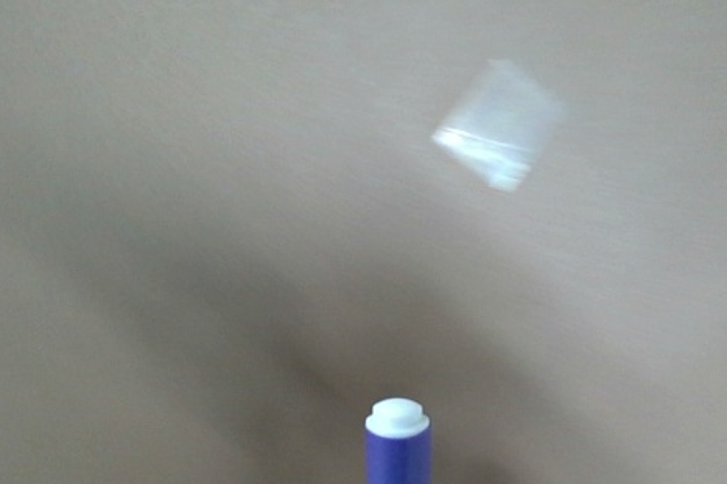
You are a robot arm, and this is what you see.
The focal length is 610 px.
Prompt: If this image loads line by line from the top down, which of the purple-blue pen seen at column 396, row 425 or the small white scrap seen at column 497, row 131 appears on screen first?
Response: the small white scrap

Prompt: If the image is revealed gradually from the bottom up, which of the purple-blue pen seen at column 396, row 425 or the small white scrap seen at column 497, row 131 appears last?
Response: the small white scrap

